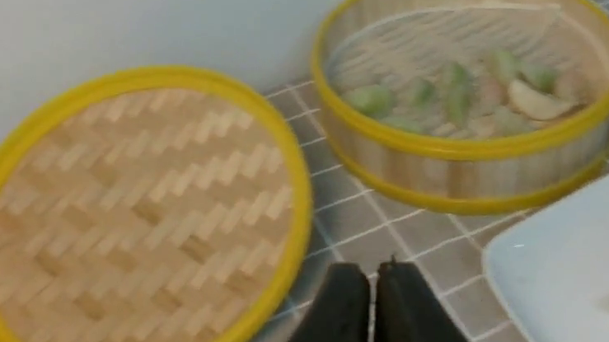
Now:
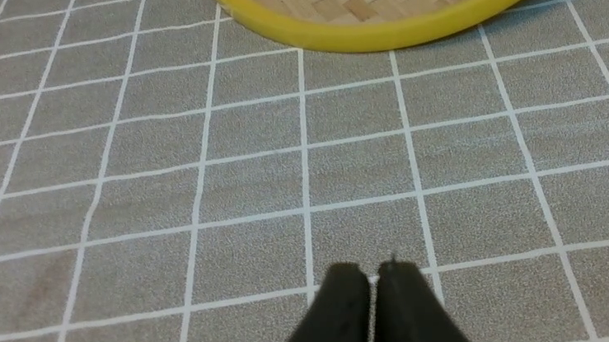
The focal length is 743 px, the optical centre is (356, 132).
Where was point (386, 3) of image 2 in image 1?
[154, 341]
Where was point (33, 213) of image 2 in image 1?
out of view
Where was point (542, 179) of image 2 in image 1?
out of view
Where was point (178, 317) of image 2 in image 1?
out of view
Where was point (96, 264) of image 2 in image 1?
out of view
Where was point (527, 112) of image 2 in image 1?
out of view
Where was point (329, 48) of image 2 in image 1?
out of view
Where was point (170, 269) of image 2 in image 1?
out of view
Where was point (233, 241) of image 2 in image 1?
out of view
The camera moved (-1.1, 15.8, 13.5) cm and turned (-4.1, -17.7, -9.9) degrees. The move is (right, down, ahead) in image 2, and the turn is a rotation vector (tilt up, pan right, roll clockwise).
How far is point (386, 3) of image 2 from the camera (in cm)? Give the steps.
Same point in image 1: (154, 341)
Lens distortion: small
Corrected for the turn = (154, 341) rotated by (4.1, 17.7, 9.9) degrees = (362, 261)
Parallax in y = 261 - 3 = 258 px
Pixels from centre = 261 - 132 = 129 px
Depth = (focal length * move down - pixels from centre * move ahead) / parallax = (743 * 15.8 - 129 * 13.5) / 258 = (11739.4 - 1741.5) / 258 = 9997.9 / 258 = 38.8 cm
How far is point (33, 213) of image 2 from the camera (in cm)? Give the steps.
Same point in image 1: out of view, so can't triangulate
Estimated depth ~ 33.0 cm
